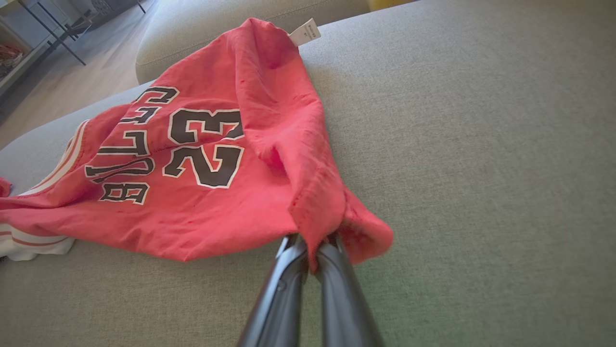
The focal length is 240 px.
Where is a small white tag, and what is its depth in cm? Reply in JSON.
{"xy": [306, 33], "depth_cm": 26.7}
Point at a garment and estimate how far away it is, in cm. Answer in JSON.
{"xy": [185, 181], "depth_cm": 21.0}
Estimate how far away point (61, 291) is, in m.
0.197
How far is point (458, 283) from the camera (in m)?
0.137
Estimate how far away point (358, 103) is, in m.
0.222
